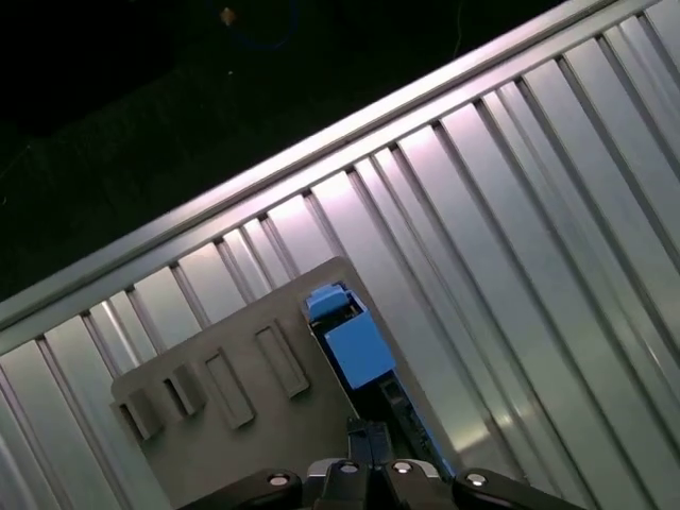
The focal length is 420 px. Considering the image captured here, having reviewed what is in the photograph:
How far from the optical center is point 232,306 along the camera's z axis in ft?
1.079

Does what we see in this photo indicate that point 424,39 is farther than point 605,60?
Yes

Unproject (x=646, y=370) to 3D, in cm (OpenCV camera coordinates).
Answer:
(24.6, 8.9, 33.4)

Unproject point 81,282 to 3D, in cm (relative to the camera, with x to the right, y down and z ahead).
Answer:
(-20.6, 1.7, 33.0)

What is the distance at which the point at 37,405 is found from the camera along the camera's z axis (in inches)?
12.68

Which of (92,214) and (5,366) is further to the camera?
(92,214)

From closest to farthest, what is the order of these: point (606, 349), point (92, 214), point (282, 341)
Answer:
point (282, 341), point (606, 349), point (92, 214)

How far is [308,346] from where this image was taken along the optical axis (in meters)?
0.321

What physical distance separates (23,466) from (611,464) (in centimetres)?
45.9

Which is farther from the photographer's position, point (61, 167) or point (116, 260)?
point (61, 167)

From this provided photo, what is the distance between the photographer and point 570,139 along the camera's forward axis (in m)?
0.342

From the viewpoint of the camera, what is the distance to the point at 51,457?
0.320 metres

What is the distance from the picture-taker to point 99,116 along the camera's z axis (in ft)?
3.827

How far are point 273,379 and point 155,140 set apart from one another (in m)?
1.056

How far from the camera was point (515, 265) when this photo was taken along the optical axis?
0.338m

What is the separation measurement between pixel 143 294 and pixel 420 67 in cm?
109.3

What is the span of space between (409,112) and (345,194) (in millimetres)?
87

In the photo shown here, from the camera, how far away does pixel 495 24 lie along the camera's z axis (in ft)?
3.906

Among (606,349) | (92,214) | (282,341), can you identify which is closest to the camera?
(282,341)

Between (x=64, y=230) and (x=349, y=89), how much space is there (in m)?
0.883

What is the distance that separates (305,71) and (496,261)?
1025 millimetres

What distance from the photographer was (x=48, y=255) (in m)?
1.150

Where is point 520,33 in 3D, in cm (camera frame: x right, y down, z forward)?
(15.0, -18.9, 34.6)
